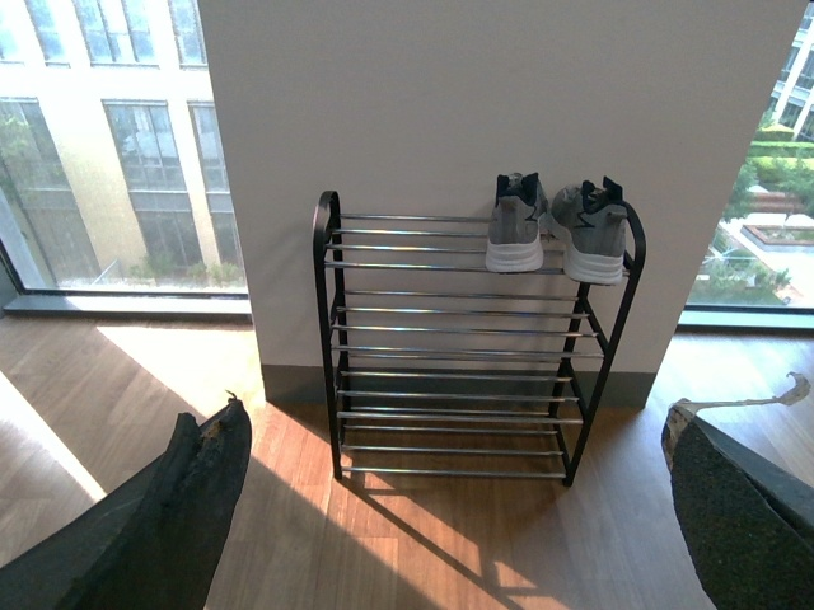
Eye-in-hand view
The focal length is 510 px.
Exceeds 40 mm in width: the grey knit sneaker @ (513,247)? yes
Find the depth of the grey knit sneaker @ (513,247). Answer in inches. 29.0 in
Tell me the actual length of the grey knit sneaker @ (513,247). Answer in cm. 13.9 cm
